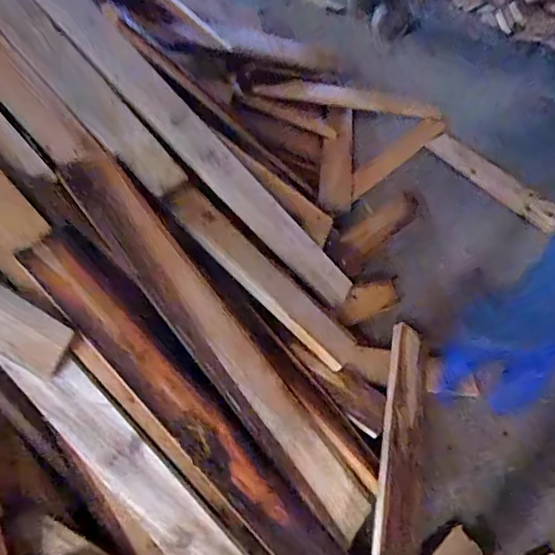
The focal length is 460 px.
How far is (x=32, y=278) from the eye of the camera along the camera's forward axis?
0.428 metres

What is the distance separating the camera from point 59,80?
1.779 feet

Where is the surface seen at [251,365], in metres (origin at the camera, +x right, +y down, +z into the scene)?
(-0.028, 0.095, 0.501)

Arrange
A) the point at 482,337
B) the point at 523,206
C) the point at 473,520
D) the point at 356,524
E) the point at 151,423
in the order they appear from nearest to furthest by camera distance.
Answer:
the point at 151,423 < the point at 356,524 < the point at 473,520 < the point at 482,337 < the point at 523,206

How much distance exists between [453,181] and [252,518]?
0.747 meters

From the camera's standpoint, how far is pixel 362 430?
0.542 meters

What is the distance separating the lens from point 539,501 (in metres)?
0.555

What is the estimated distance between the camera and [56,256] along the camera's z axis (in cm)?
44.0

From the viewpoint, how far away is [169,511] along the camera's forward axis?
430mm

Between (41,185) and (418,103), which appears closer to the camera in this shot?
(41,185)

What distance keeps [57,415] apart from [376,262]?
531mm

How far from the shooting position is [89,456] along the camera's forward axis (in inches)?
16.94

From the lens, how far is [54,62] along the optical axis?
0.542m

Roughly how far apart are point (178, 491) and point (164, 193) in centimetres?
33.1

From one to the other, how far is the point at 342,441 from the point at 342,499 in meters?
0.058

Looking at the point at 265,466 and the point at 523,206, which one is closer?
the point at 265,466

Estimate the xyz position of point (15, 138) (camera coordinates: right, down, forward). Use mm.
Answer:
(-276, -146, 487)

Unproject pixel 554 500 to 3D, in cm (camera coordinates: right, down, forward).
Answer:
(33.1, 26.7, 55.5)

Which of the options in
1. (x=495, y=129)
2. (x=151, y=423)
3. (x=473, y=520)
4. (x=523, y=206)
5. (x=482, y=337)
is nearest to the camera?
(x=151, y=423)

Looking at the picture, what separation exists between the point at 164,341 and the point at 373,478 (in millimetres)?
275

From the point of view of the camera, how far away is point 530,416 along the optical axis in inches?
24.50

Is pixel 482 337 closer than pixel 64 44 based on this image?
No

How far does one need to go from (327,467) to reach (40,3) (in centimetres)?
61.0
